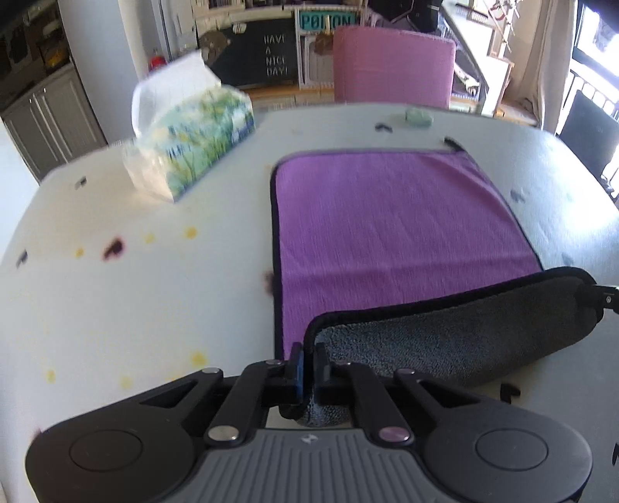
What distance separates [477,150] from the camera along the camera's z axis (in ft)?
1.22

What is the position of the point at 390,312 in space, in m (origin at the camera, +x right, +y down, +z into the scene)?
(0.050, 0.019, 0.171)

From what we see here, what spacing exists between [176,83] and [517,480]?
43.0 cm

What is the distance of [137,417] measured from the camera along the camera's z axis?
0.06 metres

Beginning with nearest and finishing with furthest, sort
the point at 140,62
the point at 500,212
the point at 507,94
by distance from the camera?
the point at 500,212, the point at 140,62, the point at 507,94

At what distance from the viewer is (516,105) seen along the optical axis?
181.1cm

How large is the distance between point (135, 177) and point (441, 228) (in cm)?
36.4

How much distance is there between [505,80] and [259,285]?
249.2 cm

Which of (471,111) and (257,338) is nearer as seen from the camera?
(257,338)

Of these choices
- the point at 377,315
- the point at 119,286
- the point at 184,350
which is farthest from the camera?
the point at 119,286

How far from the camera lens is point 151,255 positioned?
268 mm

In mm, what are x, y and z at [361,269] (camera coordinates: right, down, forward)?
(46, -10, 249)

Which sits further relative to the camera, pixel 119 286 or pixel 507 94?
pixel 507 94

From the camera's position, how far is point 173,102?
10.81 inches

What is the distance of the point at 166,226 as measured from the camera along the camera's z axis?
0.29m

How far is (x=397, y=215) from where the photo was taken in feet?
0.93

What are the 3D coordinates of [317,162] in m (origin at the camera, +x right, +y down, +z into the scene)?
(0.011, -0.146, 0.332)

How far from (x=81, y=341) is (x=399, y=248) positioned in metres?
0.33

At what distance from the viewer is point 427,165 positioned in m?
0.33

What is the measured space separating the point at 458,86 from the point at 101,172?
7.385 ft

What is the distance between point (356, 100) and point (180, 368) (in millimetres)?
1675

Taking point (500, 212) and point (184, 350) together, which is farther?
point (500, 212)

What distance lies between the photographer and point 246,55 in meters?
1.36
